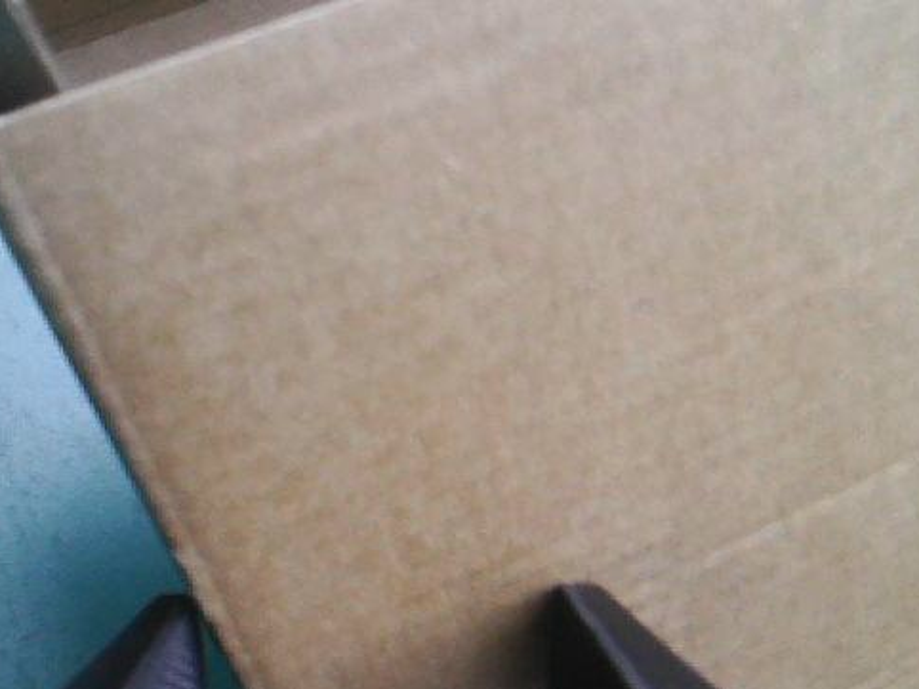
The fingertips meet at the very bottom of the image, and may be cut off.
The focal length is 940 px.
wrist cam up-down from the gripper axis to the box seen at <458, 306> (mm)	up: 47
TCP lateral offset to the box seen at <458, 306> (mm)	right: 8
